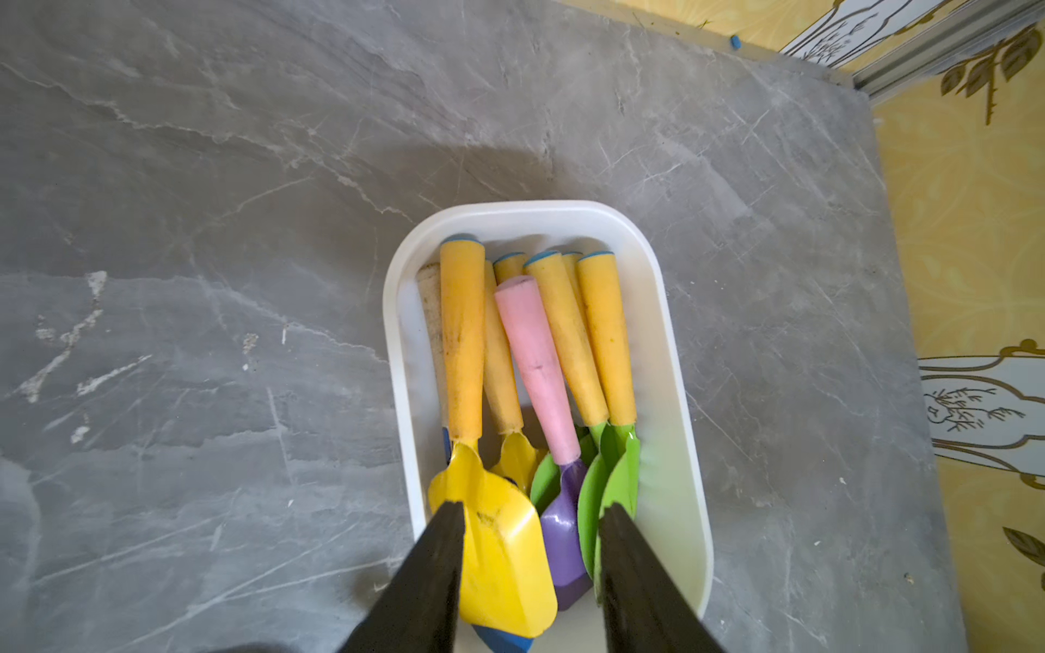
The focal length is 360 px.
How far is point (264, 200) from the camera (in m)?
0.21
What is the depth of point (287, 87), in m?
0.22
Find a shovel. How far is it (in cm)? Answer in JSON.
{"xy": [524, 318], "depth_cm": 19.9}
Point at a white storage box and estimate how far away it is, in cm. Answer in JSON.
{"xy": [528, 227], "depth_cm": 21.5}
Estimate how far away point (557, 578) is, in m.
0.22
